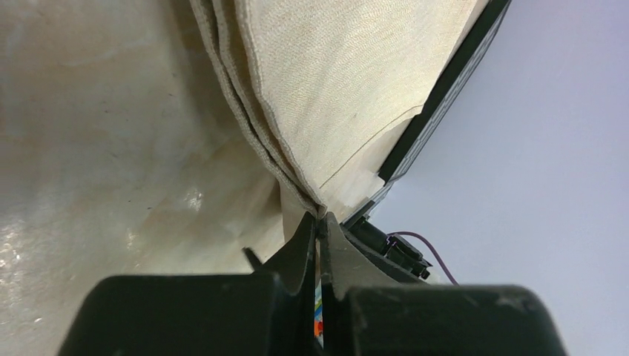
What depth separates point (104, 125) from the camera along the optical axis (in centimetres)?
7.3

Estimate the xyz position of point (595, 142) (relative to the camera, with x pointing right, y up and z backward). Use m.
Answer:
(0.566, 0.073, -0.651)

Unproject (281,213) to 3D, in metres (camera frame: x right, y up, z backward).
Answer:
(-0.027, -0.025, -0.222)

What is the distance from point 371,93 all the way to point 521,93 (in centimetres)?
63.4

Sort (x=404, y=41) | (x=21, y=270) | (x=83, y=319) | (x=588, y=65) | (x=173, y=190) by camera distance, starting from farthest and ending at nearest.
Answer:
1. (x=588, y=65)
2. (x=404, y=41)
3. (x=173, y=190)
4. (x=21, y=270)
5. (x=83, y=319)

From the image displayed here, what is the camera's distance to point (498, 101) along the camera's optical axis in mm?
712

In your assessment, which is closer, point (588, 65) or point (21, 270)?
point (21, 270)

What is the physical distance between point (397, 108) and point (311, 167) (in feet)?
0.425

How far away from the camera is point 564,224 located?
704 mm

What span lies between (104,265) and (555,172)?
0.831 metres

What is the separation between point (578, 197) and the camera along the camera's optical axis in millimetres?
682

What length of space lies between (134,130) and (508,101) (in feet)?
2.599

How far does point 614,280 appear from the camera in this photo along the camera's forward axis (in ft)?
2.254

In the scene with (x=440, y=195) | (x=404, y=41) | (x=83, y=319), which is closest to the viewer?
(x=83, y=319)

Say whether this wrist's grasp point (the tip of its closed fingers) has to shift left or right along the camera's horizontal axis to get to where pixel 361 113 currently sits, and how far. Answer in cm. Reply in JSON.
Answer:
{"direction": "right", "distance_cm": 3.0}

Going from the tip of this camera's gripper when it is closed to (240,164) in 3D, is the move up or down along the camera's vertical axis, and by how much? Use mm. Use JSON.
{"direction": "up", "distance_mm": 25}

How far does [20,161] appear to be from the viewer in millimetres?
62

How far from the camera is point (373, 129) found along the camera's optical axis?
28.0cm

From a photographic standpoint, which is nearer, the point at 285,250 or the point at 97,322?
the point at 97,322

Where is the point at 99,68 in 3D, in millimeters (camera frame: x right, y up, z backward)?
(-45, 22, -64)

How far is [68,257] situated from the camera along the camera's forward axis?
0.087 metres

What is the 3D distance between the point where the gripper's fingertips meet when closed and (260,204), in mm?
45

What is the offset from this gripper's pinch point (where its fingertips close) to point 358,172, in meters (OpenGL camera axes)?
(0.044, 0.026, -0.219)

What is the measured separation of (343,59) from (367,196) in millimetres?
448

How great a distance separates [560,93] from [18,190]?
83.8 cm

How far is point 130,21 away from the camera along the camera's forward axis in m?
0.064

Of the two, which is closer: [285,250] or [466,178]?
[285,250]
